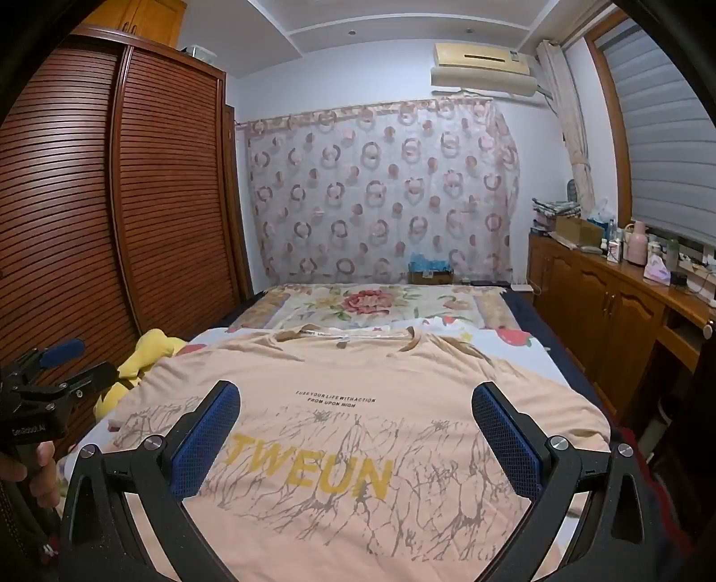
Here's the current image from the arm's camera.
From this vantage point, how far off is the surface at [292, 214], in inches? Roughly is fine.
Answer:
Looks like 85 inches.
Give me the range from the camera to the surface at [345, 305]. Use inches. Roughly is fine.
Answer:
Estimated at 53 inches.
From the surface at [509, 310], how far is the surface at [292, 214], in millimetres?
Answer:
Looks like 1778 millimetres.
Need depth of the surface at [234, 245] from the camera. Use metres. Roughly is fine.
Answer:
I'd say 1.40 metres.
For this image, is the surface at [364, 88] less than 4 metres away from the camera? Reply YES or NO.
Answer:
YES.
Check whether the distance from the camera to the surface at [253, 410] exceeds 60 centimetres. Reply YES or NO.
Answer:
NO.
